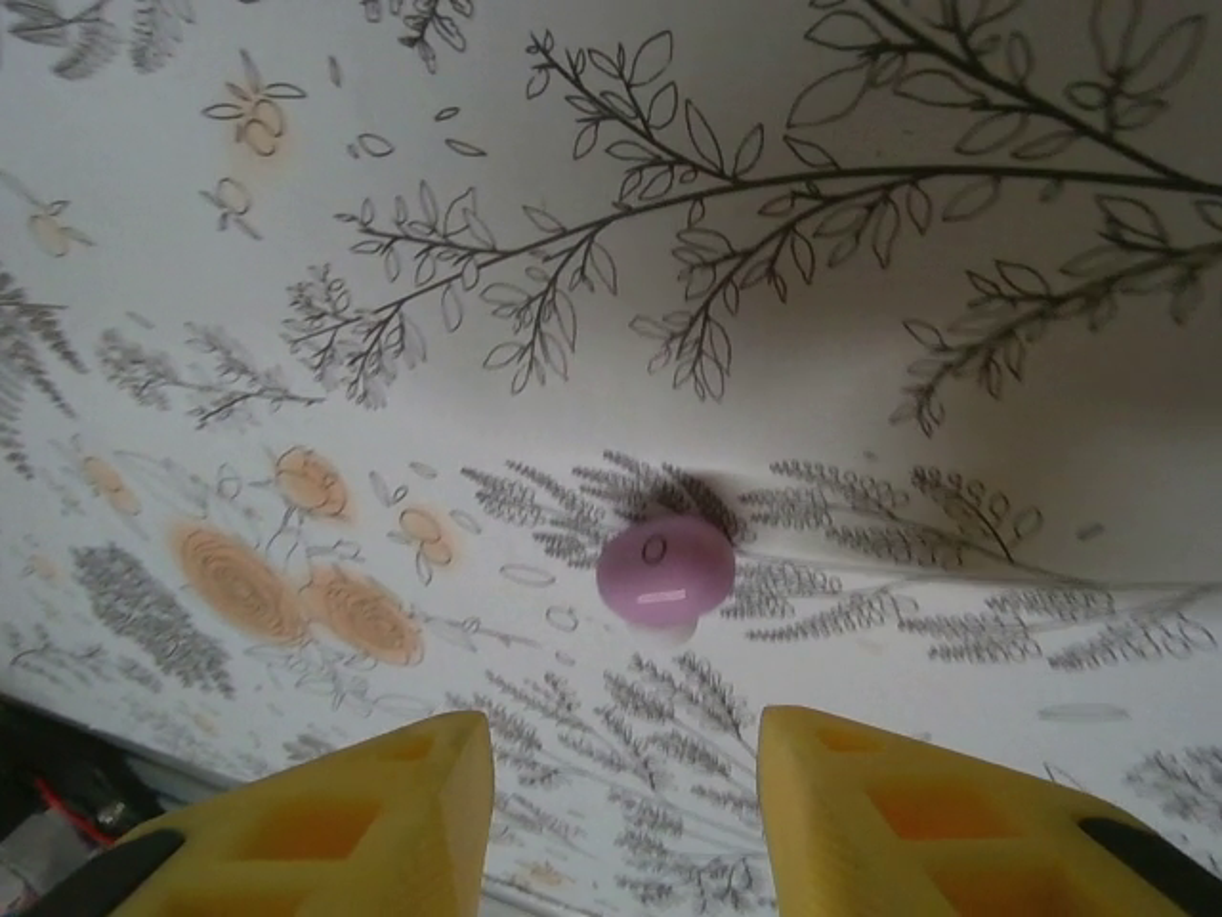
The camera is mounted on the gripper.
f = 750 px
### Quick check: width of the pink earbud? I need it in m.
About 0.021m

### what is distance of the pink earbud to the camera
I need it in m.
About 0.105m

